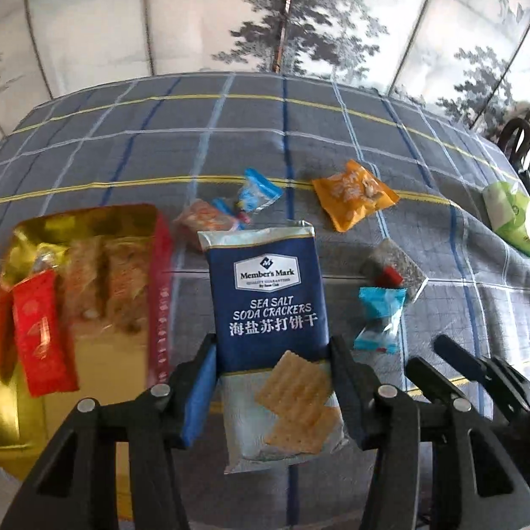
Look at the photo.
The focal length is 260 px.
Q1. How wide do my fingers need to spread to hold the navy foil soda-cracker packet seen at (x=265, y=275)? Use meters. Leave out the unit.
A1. 0.05

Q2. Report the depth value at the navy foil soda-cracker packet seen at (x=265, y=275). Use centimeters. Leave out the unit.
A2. 12

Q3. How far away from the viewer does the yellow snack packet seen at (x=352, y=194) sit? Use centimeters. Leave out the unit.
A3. 25

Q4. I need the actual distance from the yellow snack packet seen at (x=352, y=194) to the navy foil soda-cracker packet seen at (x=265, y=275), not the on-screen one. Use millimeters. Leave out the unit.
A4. 171

